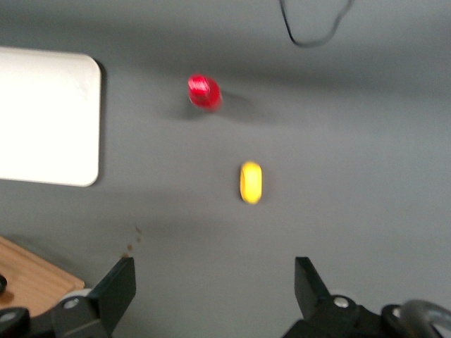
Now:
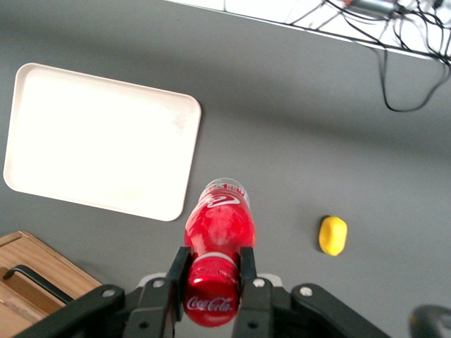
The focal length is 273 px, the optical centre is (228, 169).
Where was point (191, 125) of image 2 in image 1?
[94, 87]
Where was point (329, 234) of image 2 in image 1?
[245, 181]
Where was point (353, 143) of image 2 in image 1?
[262, 84]
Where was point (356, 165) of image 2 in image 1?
[269, 108]
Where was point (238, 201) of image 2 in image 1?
moved
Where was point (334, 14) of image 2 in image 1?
out of view
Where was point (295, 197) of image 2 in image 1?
[209, 148]
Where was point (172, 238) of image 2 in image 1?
[95, 201]
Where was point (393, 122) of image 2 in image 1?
[302, 57]
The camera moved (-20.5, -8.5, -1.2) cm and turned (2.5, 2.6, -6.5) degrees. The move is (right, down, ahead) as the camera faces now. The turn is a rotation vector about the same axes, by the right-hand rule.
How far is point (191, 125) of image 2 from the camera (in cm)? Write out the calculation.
Same point in image 1: (94, 87)
Lens distortion: small
Corrected for the turn = (94, 87) rotated by (-2.5, -2.6, 6.5) degrees = (90, 83)
Parallax in x = 90 − 191 = -101 px
Pixels from centre = 90 − 228 = -138 px
Depth = (focal length × move right − pixels from centre × move ahead) ÷ parallax = (273 × (-20.5) − (-138) × (-1.2)) ÷ (-101) = (-5596.5 − 165.6) ÷ (-101) = -5762.1 ÷ (-101) = 57.1 cm
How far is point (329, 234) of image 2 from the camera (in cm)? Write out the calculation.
Same point in image 1: (245, 181)
Lens distortion: small
Corrected for the turn = (245, 181) rotated by (-2.5, -2.6, 6.5) degrees = (231, 194)
Parallax in x = 231 − 329 = -98 px
Pixels from centre = 231 − 228 = 3 px
Depth = (focal length × move right − pixels from centre × move ahead) ÷ parallax = (273 × (-20.5) − 3 × (-1.2)) ÷ (-98) = (-5596.5 − (-3.6)) ÷ (-98) = -5592.9 ÷ (-98) = 57.1 cm
